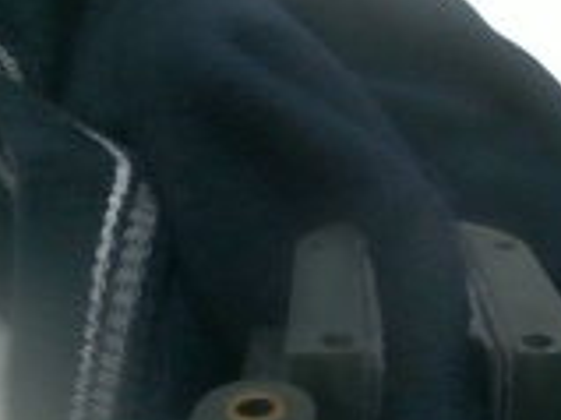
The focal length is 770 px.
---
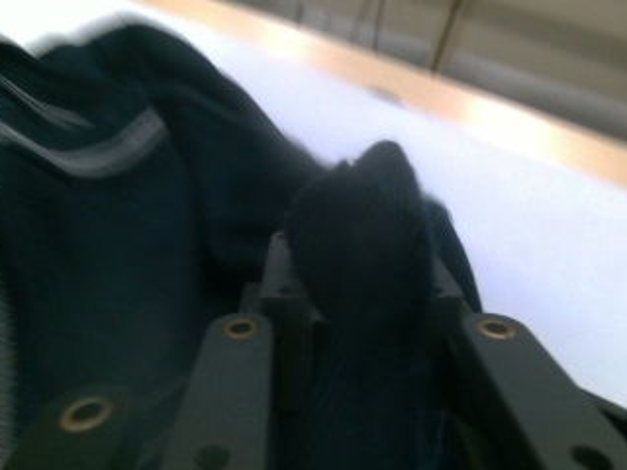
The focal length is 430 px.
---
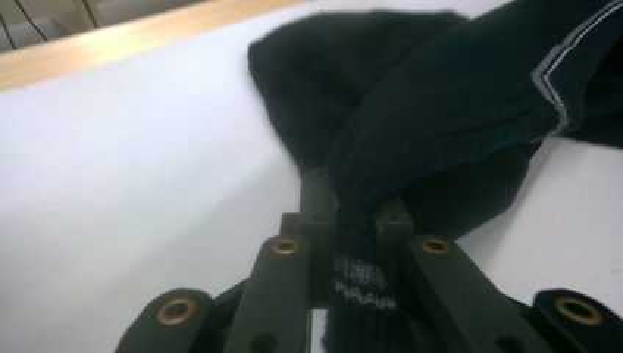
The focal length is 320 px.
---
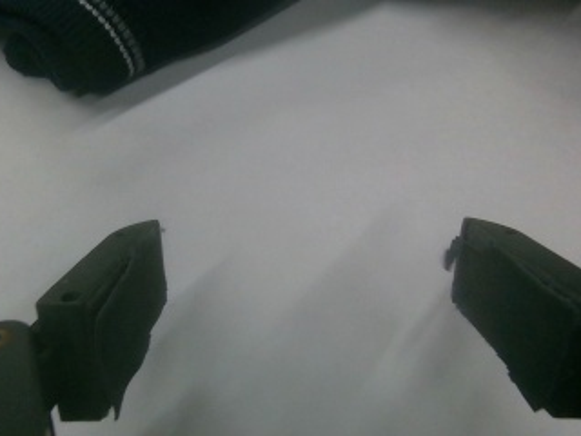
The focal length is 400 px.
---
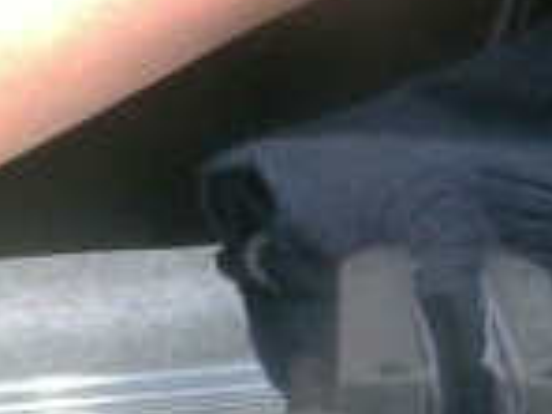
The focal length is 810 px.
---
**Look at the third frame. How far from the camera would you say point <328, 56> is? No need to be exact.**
25 centimeters

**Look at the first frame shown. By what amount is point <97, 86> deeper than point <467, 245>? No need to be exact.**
6 centimeters

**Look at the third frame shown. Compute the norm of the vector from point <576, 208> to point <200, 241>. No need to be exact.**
25 centimeters

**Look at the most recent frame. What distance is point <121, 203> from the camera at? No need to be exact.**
129 centimeters

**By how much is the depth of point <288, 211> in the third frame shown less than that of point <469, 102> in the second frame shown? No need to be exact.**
20 centimeters

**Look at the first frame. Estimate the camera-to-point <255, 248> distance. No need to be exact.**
13 centimeters

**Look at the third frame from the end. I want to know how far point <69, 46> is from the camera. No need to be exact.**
32 centimeters

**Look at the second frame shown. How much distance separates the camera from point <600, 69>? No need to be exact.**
125 centimeters

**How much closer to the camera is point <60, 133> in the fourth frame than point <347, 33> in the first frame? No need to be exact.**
13 centimeters

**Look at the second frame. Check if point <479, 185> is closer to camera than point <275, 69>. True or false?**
True

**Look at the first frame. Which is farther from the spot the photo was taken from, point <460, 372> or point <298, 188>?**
Point <298, 188>

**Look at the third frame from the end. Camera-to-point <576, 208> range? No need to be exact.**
22 centimeters

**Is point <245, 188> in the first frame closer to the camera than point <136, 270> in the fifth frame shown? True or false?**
True

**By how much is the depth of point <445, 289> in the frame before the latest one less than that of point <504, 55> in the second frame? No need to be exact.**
120 centimeters

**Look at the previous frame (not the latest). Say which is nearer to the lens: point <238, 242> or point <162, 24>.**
Point <238, 242>

